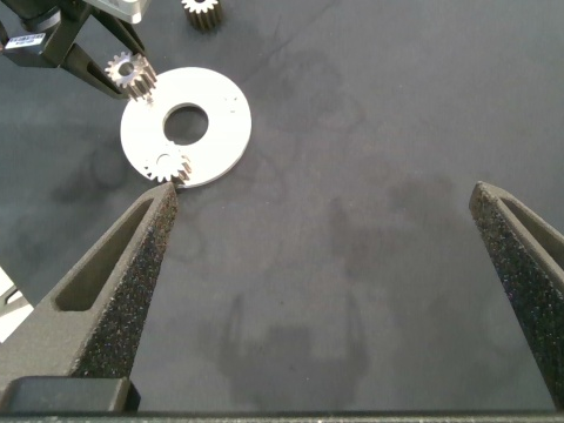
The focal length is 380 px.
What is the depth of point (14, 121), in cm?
41.8
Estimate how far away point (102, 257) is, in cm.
9.1
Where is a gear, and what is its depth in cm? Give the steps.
Location: (131, 71)
Opposite edges: (124, 88), (148, 62)
Span in pixels = sqrt((148 - 124)^2 + (88 - 62)^2) = 35 px
Physical span ≈ 3.3 cm
Depth = focal length * physical span / span in pixels = 380 * 3.3 / 35 = 35.8 cm
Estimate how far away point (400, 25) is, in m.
0.439
